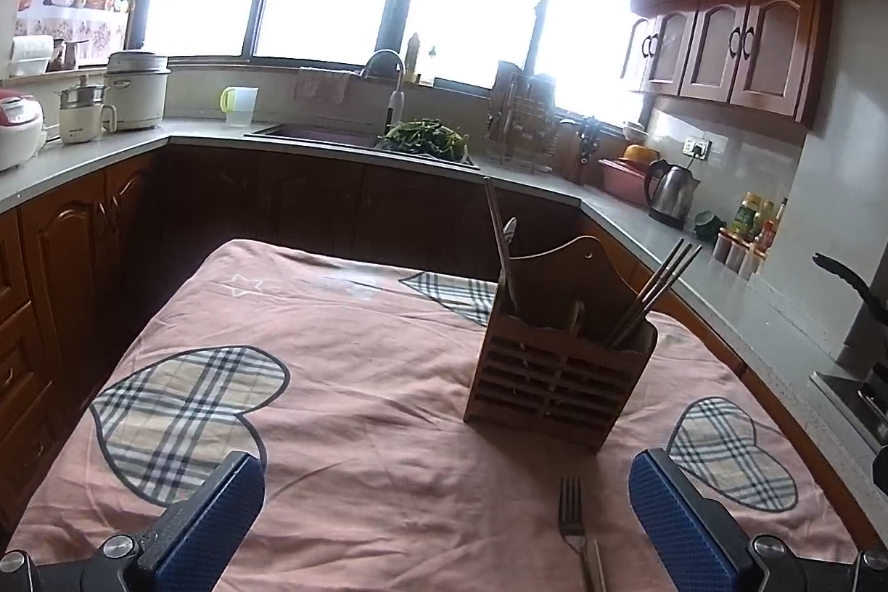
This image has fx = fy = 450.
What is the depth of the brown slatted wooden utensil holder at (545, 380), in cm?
42.1
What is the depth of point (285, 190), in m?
1.345
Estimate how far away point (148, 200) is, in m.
1.194
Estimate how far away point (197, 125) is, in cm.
141.6
